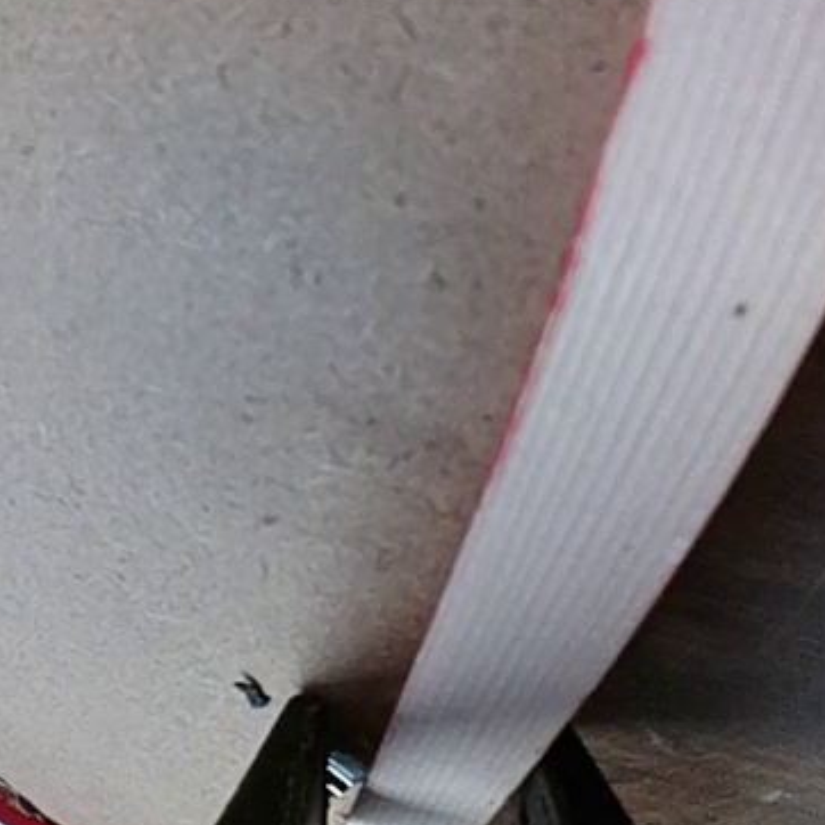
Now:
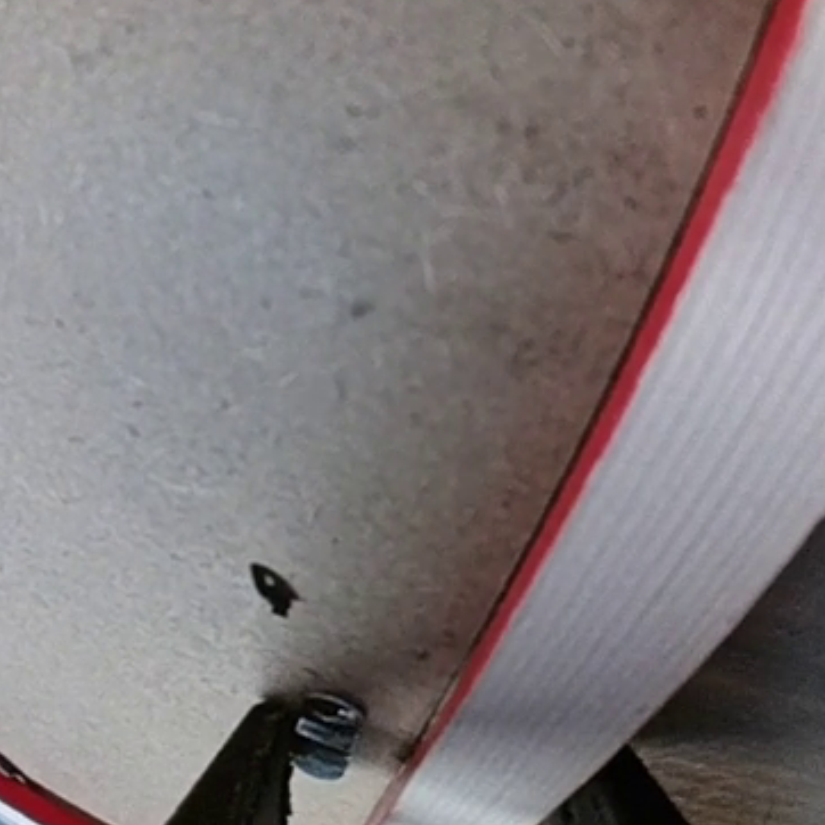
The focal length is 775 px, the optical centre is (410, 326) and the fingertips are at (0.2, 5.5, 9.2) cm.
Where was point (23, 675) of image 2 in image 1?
[41, 736]
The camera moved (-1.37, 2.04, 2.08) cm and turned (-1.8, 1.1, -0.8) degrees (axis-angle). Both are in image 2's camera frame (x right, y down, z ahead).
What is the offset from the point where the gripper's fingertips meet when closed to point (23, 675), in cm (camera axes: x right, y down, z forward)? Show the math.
In image 1: (41, 736)
Lens distortion: too large to triangulate
Depth by eye ≈ 12.8 cm
Right of the camera ≈ -7.6 cm
Down from the camera ≈ 6.9 cm
Offset = (right, down, depth) − fingertips = (-7.6, 6.9, 12.8) − (0.2, 5.5, 9.2) = (-7.8, 1.4, 3.6) cm
If I closed now, would that point be between the fingertips? no
